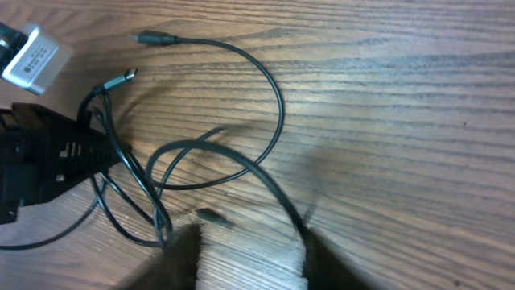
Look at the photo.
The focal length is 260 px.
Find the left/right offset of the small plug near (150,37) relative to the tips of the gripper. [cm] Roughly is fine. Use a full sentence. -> The left-right offset of the small plug near (150,37) with respect to the end effector is 10 cm to the left.
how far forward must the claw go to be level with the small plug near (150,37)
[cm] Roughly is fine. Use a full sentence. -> The gripper's remaining advance to be level with the small plug near (150,37) is 19 cm.
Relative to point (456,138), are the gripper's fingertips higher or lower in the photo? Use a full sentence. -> In the photo, the gripper's fingertips appear lower than point (456,138).
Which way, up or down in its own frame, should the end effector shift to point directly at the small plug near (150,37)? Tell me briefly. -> The gripper should go up.
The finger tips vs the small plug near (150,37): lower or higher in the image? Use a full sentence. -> In the image, the finger tips appear lower than the small plug near (150,37).
